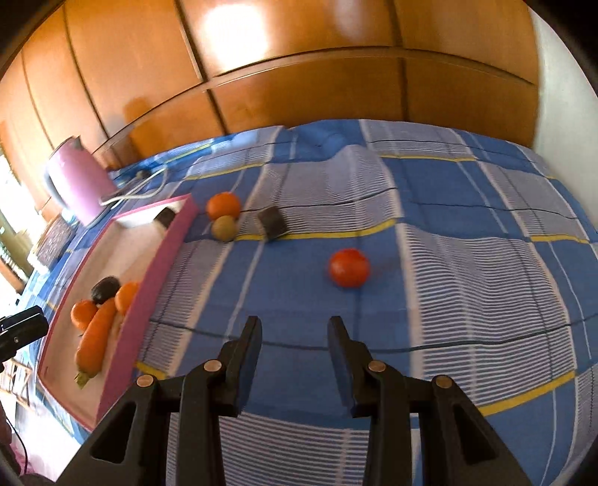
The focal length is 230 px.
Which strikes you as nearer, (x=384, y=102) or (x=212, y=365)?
(x=212, y=365)

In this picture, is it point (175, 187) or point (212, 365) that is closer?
point (212, 365)

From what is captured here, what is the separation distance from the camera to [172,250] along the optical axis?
232 mm

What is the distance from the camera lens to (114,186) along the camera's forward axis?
44.0 cm

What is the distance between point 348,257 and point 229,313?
3.98 inches

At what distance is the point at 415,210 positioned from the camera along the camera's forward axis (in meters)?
0.200

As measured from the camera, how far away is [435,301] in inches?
5.29

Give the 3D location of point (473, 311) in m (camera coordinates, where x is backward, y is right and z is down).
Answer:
(-0.119, 0.123, 0.035)

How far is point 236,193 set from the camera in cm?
30.0

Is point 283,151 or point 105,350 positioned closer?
point 105,350

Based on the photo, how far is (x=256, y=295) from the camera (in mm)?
182

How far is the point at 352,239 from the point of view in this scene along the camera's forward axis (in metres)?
0.201

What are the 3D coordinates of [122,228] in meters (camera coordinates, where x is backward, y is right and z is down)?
(-0.317, -0.298, -0.056)

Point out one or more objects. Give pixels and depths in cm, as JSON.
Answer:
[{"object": "blue checked bed", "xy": [467, 262], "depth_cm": 15.1}, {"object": "tomato", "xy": [348, 267], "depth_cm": 15.8}]

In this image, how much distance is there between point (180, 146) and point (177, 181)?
0.172 m

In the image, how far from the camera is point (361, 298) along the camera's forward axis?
0.525 feet

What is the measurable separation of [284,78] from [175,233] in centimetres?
35.1

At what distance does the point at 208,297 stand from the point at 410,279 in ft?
0.542
